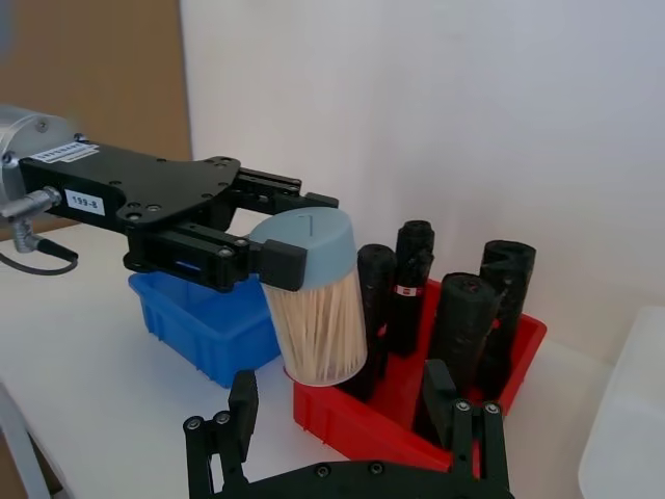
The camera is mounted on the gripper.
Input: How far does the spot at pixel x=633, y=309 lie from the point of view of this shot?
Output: 461 millimeters.
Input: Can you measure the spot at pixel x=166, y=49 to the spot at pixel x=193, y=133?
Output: 172 millimeters.
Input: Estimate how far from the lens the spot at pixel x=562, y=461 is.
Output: 368 millimeters.
